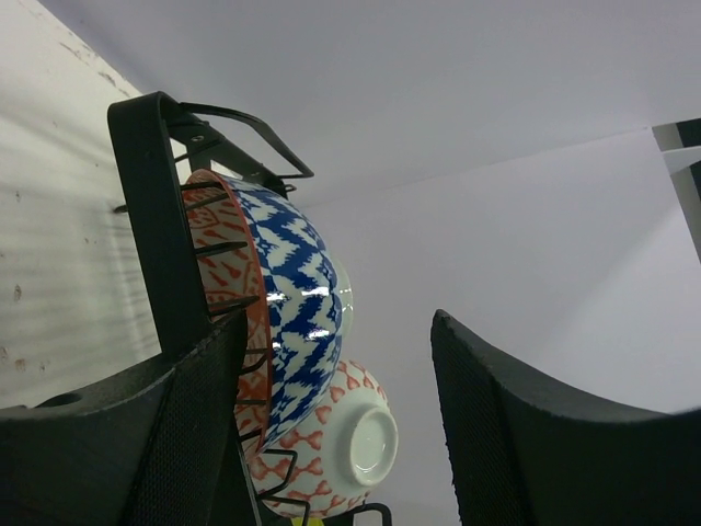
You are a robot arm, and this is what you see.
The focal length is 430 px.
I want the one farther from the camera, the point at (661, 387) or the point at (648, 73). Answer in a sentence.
Out of the point at (661, 387) and the point at (648, 73), the one further from the camera is the point at (661, 387).
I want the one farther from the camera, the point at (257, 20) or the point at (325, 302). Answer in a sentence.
Out of the point at (257, 20) and the point at (325, 302), the one further from the camera is the point at (257, 20).
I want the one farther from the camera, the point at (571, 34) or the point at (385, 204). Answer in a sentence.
Out of the point at (571, 34) and the point at (385, 204), the one further from the camera is the point at (385, 204).
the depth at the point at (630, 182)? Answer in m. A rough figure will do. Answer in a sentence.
The range from the camera to the point at (630, 182) is 1.03 m.
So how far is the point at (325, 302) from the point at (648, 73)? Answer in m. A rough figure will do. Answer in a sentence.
Between the point at (325, 302) and the point at (648, 73), the distance is 0.81 m.
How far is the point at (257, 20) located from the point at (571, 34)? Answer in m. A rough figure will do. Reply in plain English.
Straight-line distance, the point at (257, 20) to the point at (571, 34): 0.39 m.
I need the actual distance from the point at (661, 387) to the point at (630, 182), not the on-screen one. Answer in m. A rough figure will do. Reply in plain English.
Straight-line distance, the point at (661, 387) to the point at (630, 182): 0.49 m.
